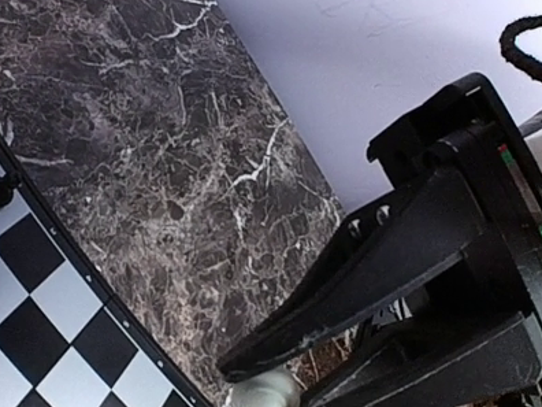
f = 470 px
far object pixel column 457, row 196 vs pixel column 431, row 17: pixel column 431, row 17
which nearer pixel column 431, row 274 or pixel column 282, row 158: pixel column 431, row 274
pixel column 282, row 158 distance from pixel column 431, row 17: 28 cm
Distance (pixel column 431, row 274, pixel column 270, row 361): 5 cm
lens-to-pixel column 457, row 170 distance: 11 cm
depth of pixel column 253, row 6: 62 cm
